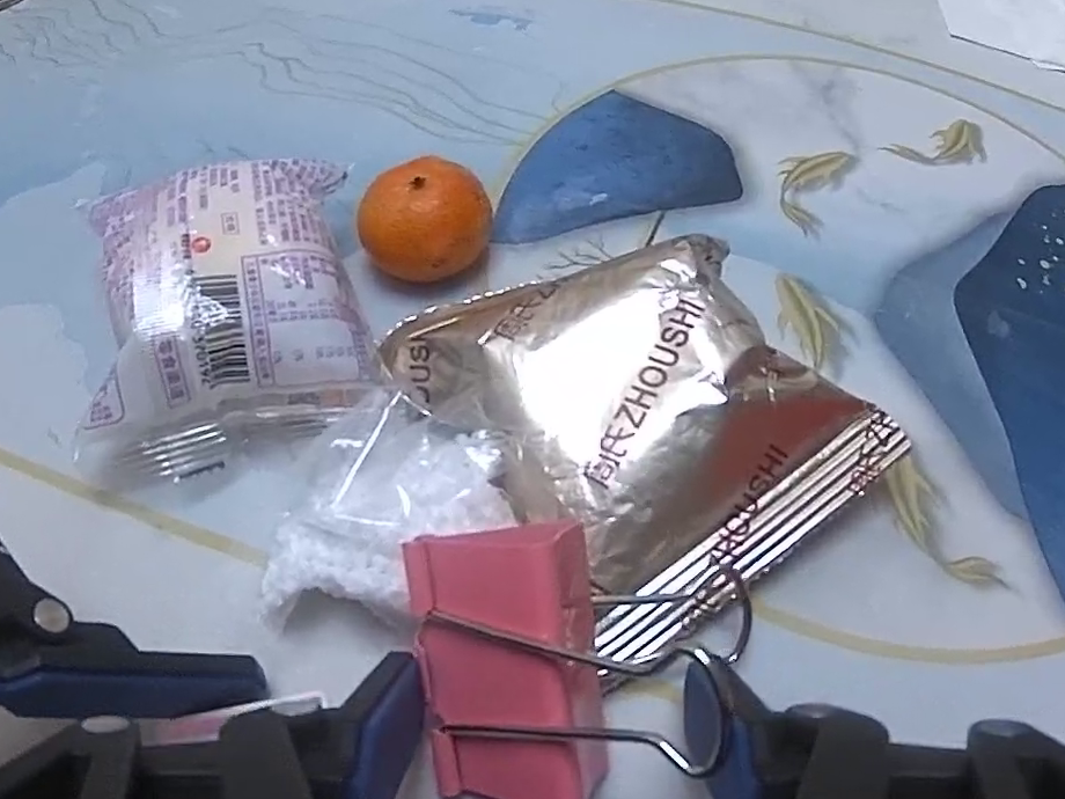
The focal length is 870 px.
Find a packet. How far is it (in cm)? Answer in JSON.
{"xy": [651, 415], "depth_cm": 18.2}
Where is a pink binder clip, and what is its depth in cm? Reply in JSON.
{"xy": [504, 608], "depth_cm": 14.3}
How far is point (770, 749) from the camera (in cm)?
10.1
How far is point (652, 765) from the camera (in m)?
0.171
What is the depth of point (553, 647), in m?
0.139
